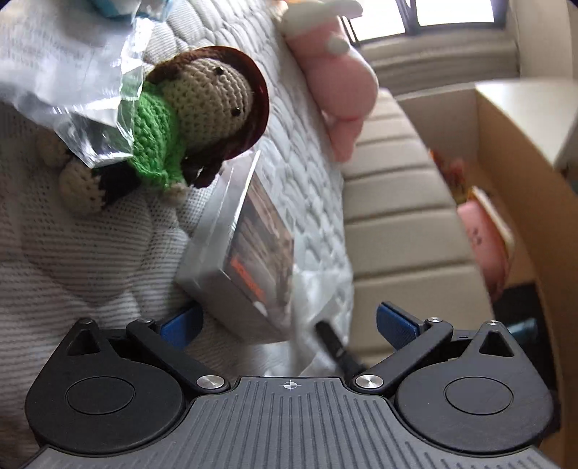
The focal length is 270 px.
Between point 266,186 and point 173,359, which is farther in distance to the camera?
point 266,186

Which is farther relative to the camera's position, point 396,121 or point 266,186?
point 396,121

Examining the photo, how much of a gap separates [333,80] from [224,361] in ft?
2.278

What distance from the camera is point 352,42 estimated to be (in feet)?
5.359

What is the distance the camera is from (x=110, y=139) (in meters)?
0.075

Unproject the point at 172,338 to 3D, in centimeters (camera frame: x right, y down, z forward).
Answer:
(-4.7, 4.0, 9.7)

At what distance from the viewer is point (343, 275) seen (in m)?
0.538

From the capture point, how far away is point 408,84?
165.7 centimetres

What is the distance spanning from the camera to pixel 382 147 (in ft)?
2.872

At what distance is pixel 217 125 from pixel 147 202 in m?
0.053

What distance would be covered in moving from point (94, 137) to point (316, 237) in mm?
369

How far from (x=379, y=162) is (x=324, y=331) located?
743 millimetres

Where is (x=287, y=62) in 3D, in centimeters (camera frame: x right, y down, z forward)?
(-0.4, -39.4, 51.6)

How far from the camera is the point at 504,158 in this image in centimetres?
101.5

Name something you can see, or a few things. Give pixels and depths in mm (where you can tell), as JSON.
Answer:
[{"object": "quilted mattress", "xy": [72, 253], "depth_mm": 81}, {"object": "clear plastic bag", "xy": [72, 72]}]

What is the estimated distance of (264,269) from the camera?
15.4 cm

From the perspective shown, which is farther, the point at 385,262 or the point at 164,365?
the point at 385,262

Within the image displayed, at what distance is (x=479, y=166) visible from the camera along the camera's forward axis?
4.436ft
